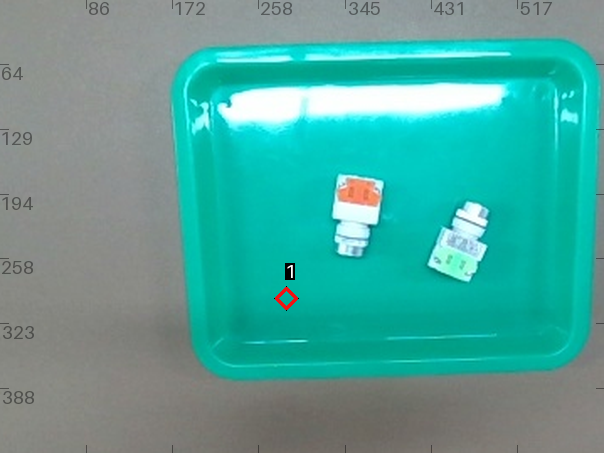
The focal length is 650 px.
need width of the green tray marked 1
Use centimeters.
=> 33.1
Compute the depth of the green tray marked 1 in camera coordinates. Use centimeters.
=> 56.3
